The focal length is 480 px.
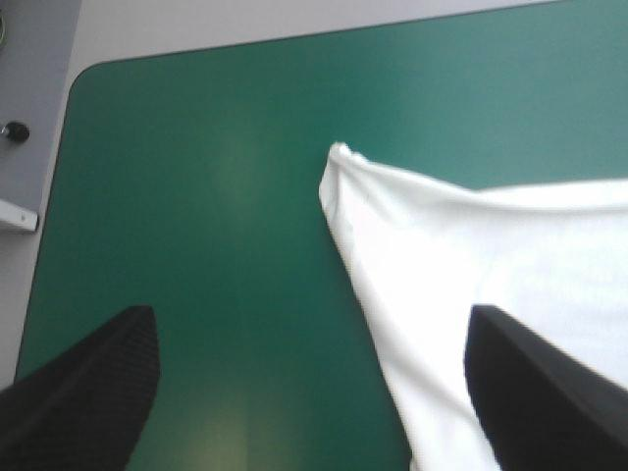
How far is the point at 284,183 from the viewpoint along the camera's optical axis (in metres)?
0.39

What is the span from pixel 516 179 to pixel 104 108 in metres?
0.36

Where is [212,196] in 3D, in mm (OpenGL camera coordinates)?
(-80, 12, -397)

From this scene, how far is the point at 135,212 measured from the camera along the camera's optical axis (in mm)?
409

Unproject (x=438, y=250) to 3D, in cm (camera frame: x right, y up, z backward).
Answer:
(9.0, -2.8, -34.1)

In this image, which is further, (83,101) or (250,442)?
(83,101)

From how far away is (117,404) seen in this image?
0.10m

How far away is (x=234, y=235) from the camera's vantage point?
0.38 m

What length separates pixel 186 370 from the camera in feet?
1.18

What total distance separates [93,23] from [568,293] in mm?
491

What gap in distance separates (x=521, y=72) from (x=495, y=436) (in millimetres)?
322

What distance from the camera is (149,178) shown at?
41.6 cm

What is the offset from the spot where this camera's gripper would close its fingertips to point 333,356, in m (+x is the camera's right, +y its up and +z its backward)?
(0.015, -0.070, -0.218)

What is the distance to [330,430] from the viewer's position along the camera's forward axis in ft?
1.07

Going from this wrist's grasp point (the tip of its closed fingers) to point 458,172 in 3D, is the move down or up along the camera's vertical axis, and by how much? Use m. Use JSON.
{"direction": "up", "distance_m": 0.060}

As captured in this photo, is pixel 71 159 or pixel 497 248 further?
pixel 71 159

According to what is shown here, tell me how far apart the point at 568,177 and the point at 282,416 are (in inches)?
10.06

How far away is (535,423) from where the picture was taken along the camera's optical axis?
0.09m

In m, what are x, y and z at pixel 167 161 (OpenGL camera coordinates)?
(-0.122, 0.043, -0.417)

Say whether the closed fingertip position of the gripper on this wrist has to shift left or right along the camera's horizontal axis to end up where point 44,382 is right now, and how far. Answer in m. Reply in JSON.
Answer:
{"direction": "left", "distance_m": 0.046}

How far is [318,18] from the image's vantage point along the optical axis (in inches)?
16.99

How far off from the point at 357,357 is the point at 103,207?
248mm

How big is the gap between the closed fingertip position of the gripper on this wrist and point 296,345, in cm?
23.5

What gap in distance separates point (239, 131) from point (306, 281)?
0.463 ft
